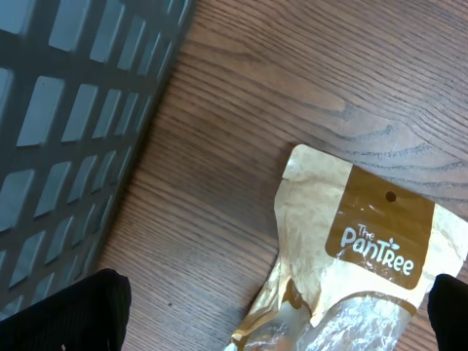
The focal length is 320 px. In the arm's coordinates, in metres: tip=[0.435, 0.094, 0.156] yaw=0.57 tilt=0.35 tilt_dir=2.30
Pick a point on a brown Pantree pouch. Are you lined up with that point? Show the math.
Brown Pantree pouch: pixel (370, 239)
Going straight down, the gripper lands at: (284, 204)
Offset right in the image ≈ 0.058 m
Offset up in the image ≈ -0.021 m
Image right, in the arm's axes = (cos(yaw), sin(yaw)) = (cos(0.57), sin(0.57)) = (0.842, 0.540)
Image up, in the arm's axes = (-sin(yaw), cos(yaw)) = (-0.540, 0.842)
Move = offset right · image right + offset up · image up = 0.058 · (0.842, 0.540) + (-0.021) · (-0.540, 0.842) = (0.060, 0.014) m
Goal = tip + move = (0.435, 0.094) + (0.060, 0.014) = (0.495, 0.108) m
Distance to move = √(0.060² + 0.014²) = 0.062 m
Lined up (within 0.02 m)? 0.062 ≥ 0.02, so no
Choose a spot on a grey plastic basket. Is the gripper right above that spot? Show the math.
Grey plastic basket: pixel (67, 58)
Going straight down, the gripper lands at: (284, 204)
Offset right in the image ≈ -0.074 m
Offset up in the image ≈ 0.072 m
Image right, in the arm's axes = (cos(yaw), sin(yaw)) = (cos(0.57), sin(0.57)) = (0.842, 0.540)
Image up, in the arm's axes = (-sin(yaw), cos(yaw)) = (-0.540, 0.842)
Move = offset right · image right + offset up · image up = -0.074 · (0.842, 0.540) + 0.072 · (-0.540, 0.842) = (-0.101, 0.021) m
Goal = tip + move = (0.435, 0.094) + (-0.101, 0.021) = (0.334, 0.115) m
Distance to move = √((-0.101)² + 0.021²) = 0.103 m
Lined up (within 0.02 m)? 0.103 ≥ 0.02, so no
